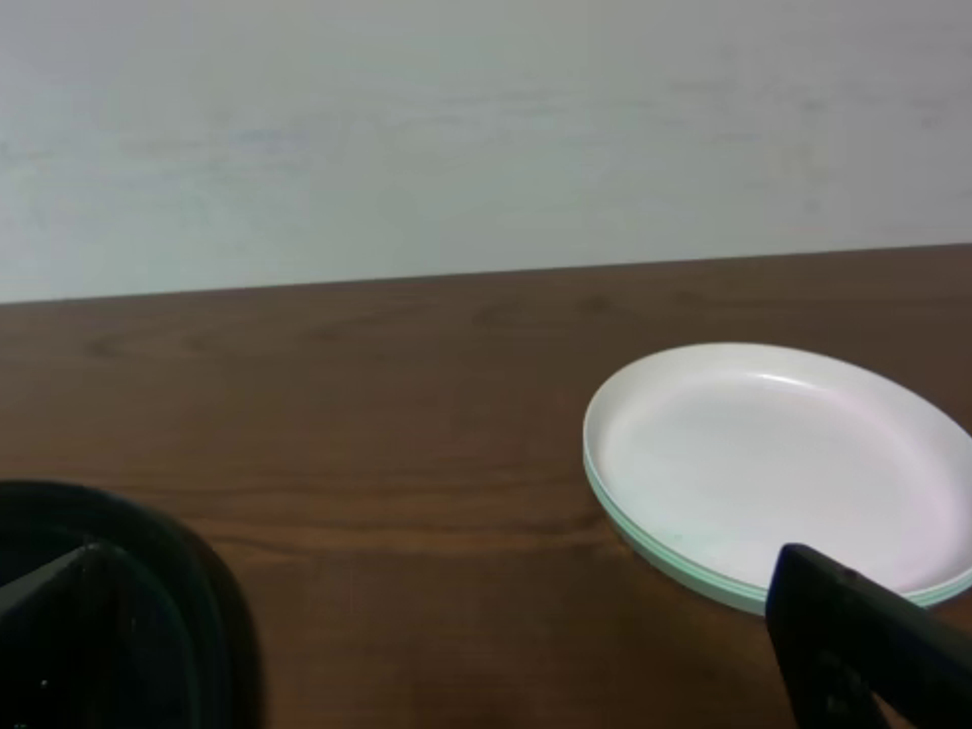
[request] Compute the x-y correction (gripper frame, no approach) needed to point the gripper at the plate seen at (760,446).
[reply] 17.9 centimetres to the right, 12.1 centimetres down
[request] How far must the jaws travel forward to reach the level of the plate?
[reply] 23.9 centimetres
